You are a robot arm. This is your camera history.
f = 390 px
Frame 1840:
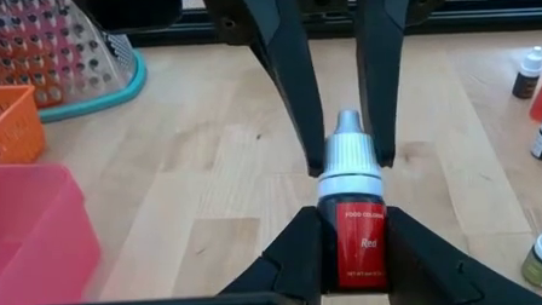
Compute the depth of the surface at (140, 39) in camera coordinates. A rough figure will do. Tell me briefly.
20 in, roughly.
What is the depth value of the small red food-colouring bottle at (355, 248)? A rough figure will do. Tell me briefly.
3 in.
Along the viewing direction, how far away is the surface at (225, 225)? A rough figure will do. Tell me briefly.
Looks like 11 in.
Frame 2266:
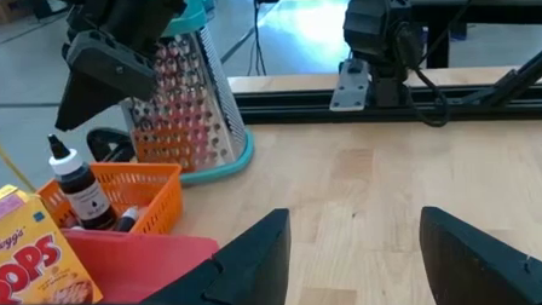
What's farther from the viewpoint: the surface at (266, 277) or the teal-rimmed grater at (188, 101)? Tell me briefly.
The farther one is the teal-rimmed grater at (188, 101).
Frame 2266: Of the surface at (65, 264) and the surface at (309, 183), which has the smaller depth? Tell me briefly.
Closer: the surface at (65, 264)
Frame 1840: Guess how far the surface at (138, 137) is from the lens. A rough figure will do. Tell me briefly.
It's 15 in away.
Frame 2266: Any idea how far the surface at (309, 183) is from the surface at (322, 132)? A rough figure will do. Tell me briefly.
roughly 4 in
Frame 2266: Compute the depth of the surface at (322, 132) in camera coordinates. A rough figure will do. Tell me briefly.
Somewhere near 22 in.
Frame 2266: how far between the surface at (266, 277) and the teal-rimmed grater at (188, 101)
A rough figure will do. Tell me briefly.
I get 16 in.
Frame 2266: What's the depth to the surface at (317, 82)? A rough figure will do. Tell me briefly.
The camera is 26 in from the surface at (317, 82).
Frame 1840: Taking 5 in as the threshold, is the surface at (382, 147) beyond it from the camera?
no
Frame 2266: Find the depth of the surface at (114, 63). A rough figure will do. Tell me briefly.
Somewhere near 11 in.
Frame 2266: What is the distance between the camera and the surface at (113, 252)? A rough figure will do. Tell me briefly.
Depth: 14 in.
